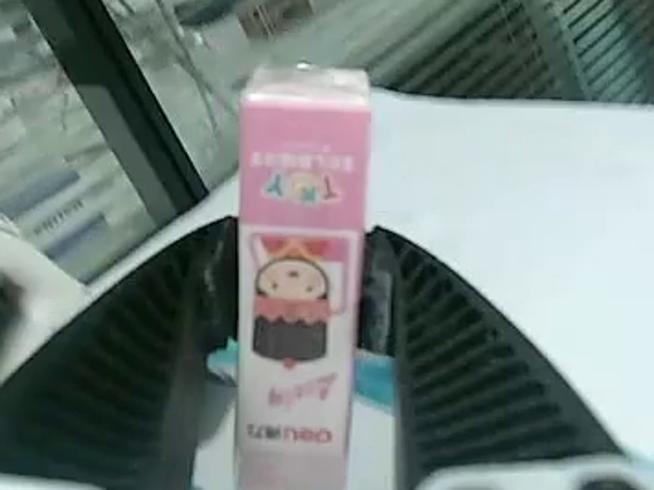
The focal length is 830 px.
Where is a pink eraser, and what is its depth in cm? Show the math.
Location: (305, 114)
Opposite edges: (240, 280), (359, 282)
Span in pixels = sqrt((359 - 240)^2 + (282 - 280)^2) = 119 px
Physical span: about 1.8 cm
Distance from the camera = focal length * physical span / span in pixels = 830 * 1.8 / 119 = 12.6 cm
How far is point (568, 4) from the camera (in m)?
1.104
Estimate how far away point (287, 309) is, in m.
0.126
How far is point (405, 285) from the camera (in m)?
0.117
